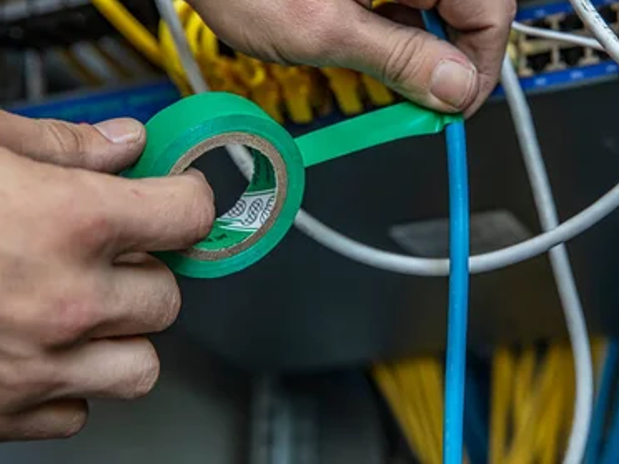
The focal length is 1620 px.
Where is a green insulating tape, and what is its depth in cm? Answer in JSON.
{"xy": [268, 168], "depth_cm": 64.0}
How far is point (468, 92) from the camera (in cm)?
63.5
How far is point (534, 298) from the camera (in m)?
0.864
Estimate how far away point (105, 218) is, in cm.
55.7
